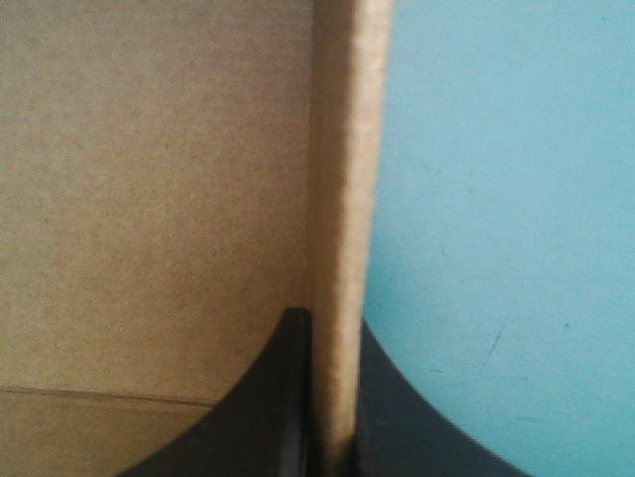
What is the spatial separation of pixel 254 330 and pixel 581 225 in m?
0.198

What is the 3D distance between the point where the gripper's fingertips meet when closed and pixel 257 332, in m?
0.061

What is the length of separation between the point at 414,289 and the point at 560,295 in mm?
79

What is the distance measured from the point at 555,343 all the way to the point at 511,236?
0.206 feet

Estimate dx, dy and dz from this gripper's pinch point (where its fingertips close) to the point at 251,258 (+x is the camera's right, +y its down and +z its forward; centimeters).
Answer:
(-2.4, -1.7, 5.1)

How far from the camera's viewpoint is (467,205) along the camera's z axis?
0.277 m

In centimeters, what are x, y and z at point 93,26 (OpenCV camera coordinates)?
(-7.3, -6.2, 16.2)

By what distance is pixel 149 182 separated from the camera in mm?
171

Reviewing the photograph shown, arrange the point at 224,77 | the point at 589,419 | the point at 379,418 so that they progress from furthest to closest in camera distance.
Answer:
the point at 589,419, the point at 224,77, the point at 379,418

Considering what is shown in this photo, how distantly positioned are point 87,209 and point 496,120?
216 millimetres

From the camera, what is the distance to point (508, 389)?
27.2cm

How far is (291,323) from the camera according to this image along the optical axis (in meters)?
0.108

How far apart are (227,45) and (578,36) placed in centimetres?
21.6

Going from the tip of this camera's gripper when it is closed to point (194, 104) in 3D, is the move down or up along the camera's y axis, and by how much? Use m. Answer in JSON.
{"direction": "up", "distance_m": 0.069}

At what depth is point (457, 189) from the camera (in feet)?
0.911

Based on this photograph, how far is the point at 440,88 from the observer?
0.919 feet

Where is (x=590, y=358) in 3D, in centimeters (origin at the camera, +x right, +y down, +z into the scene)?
(15.0, 7.8, 27.0)

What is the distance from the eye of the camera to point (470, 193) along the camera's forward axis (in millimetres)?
277

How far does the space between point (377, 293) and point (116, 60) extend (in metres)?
0.180

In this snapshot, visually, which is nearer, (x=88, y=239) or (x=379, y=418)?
(x=379, y=418)

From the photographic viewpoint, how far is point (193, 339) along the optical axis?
18.0cm

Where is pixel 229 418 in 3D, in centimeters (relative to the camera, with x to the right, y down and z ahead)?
(-1.3, 3.0, 7.3)

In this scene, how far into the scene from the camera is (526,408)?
27.1 centimetres

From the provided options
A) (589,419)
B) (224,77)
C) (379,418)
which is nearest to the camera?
(379,418)

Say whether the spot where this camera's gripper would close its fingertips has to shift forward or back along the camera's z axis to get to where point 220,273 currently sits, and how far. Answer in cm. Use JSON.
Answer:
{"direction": "forward", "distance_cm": 5.3}

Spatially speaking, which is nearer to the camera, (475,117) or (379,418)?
(379,418)

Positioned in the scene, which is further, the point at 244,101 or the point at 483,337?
the point at 483,337
